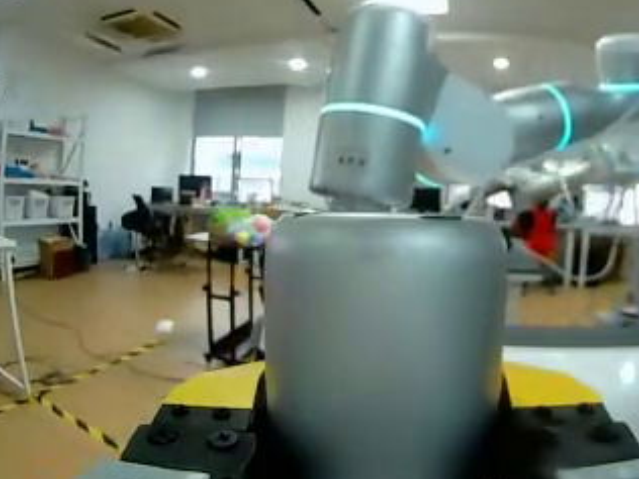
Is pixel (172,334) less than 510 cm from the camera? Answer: Yes
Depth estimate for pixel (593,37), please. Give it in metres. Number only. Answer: 3.092
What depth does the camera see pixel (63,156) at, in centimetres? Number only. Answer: 441.6
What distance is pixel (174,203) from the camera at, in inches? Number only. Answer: 209.1
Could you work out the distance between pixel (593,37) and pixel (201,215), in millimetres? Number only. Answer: 4739
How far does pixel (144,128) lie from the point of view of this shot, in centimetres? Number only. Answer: 531.2
